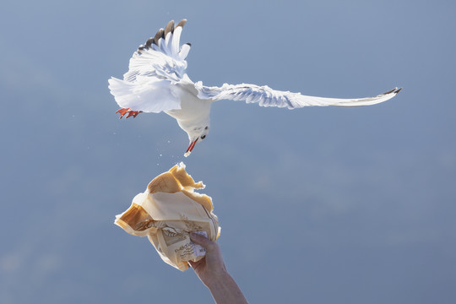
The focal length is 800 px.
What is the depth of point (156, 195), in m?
1.497
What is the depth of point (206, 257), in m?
1.497
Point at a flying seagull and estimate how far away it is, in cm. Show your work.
Location: (192, 98)
Edge pixels: (111, 78), (394, 95)
Span in the image = sqrt((394 - 111)^2 + (95 - 78)^2) = 284 px
Actual span ≈ 67.0 cm
Depth = focal length * actual span / span in the image = 800 * 67.0 / 284 = 188.7 cm
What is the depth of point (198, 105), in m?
1.890
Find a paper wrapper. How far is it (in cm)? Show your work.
Location: (172, 217)
Edge pixels: (150, 181), (199, 259)
Span in the image = sqrt((199 - 150)^2 + (259 - 181)^2) = 92 px
Actual span ≈ 17.2 cm
Depth = focal length * actual span / span in the image = 800 * 17.2 / 92 = 149.6 cm
